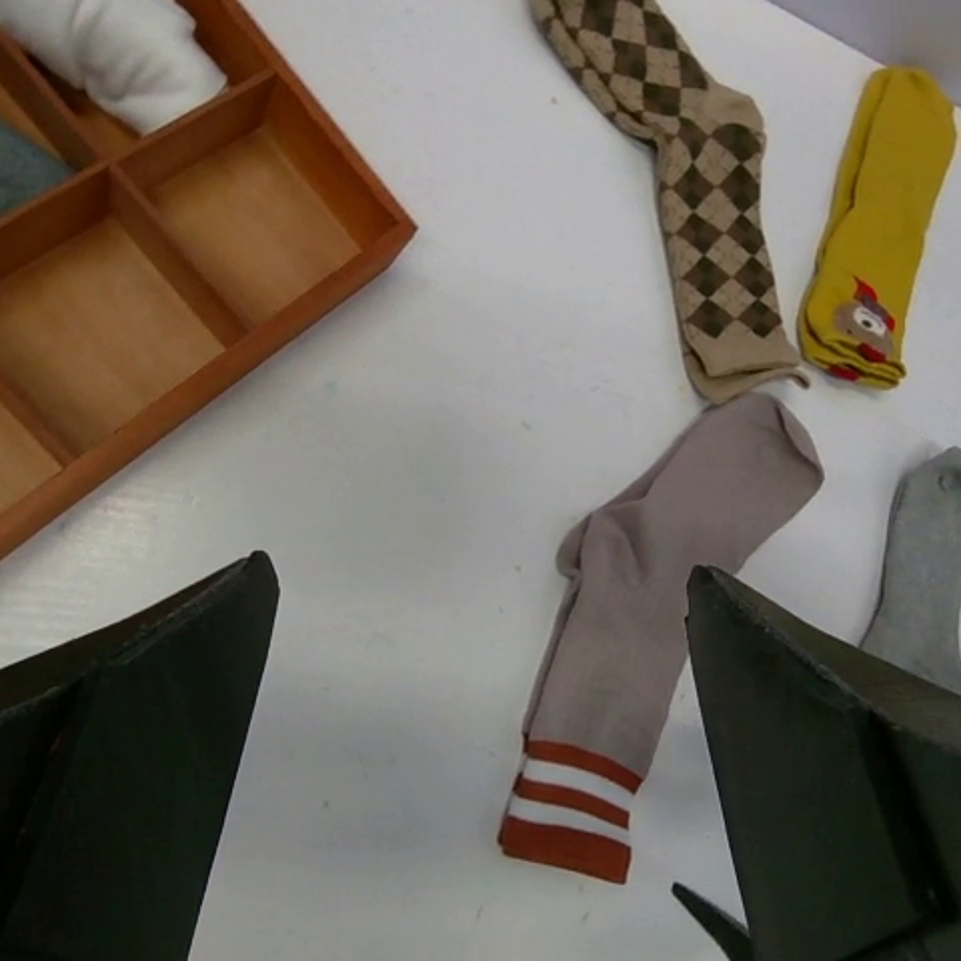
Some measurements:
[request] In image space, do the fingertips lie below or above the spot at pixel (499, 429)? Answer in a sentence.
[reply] The fingertips appear below the spot at pixel (499, 429) in the picture.
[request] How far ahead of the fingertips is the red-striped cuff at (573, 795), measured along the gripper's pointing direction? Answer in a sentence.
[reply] Moving straight along its axis, the tool tip reaches the level of the red-striped cuff at (573, 795) after 49 millimeters.
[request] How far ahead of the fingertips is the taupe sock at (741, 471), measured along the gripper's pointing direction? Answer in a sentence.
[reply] Moving straight along its axis, the tool tip reaches the level of the taupe sock at (741, 471) after 219 millimeters.
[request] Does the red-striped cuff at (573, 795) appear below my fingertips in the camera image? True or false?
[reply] True.
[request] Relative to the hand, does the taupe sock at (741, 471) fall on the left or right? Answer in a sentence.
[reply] To bring the tool in line with the taupe sock at (741, 471), nudge it right.
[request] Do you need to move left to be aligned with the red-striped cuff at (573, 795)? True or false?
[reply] False.
